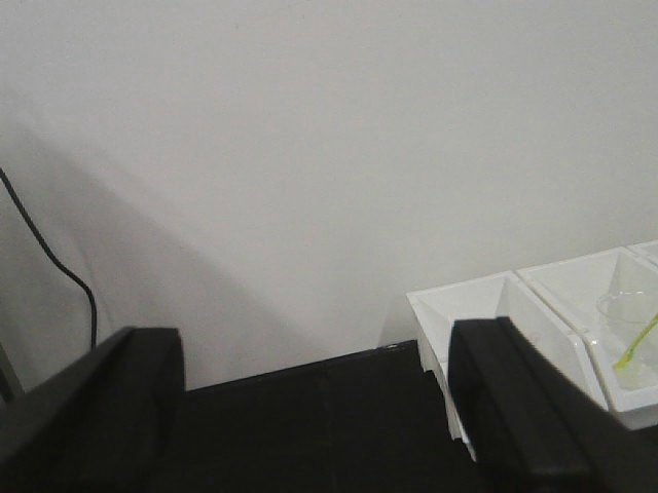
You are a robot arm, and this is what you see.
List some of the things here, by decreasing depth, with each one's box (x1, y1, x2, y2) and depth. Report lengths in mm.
- white plastic bin: [518, 248, 658, 429]; 740 mm
- white plastic bin: [407, 272, 607, 443]; 733 mm
- clear plastic cup: [597, 292, 658, 389]; 702 mm

